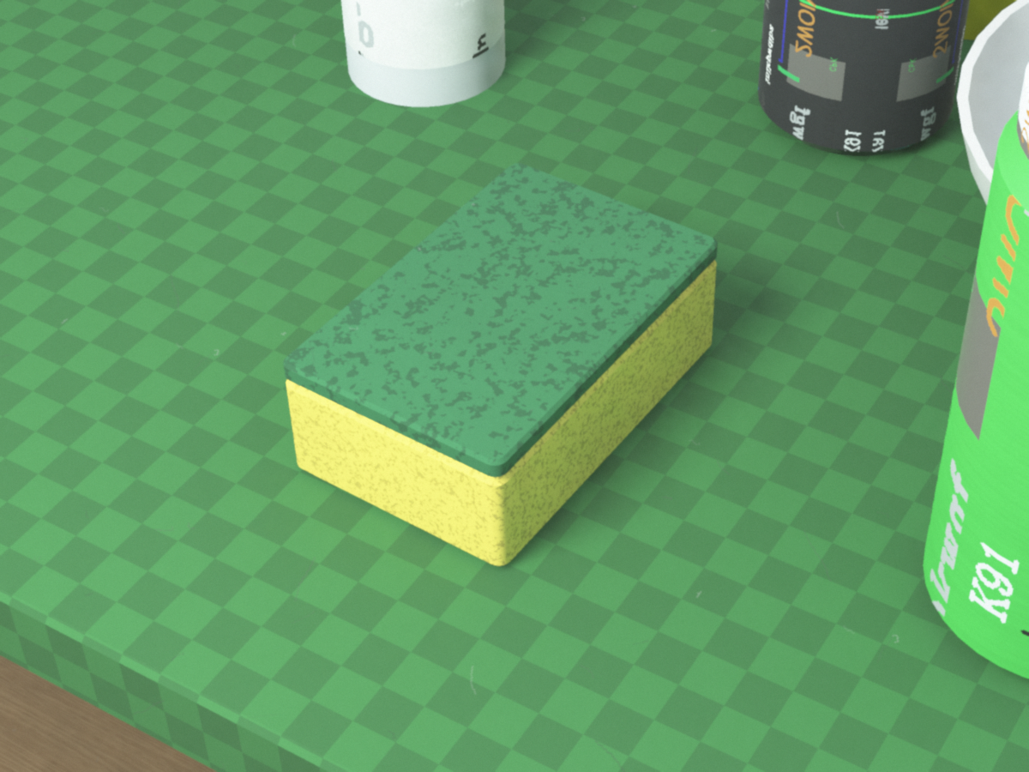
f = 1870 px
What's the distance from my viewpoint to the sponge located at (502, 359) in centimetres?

around 48.1 centimeters

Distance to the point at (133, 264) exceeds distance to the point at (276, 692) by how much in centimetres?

around 12.5 centimeters

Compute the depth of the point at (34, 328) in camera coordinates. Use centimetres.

around 55.5 centimeters

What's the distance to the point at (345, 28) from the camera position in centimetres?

around 64.1 centimeters

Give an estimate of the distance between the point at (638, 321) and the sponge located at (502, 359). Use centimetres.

around 3.8 centimeters

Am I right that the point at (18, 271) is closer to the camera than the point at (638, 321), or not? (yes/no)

no

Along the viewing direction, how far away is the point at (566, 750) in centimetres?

around 43.7 centimeters

